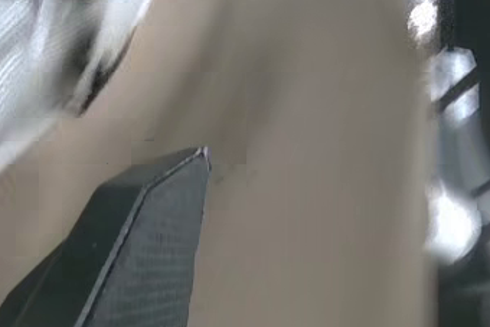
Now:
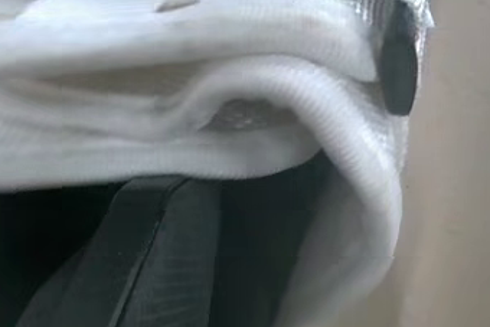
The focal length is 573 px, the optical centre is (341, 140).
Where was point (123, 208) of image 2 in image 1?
on the gripper
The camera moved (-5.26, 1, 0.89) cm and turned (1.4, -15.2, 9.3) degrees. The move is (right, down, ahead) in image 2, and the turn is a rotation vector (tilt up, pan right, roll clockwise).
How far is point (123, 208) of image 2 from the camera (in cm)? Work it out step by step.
Same point in image 1: it moves with the camera, so can't triangulate
Estimated depth ≈ 7.5 cm
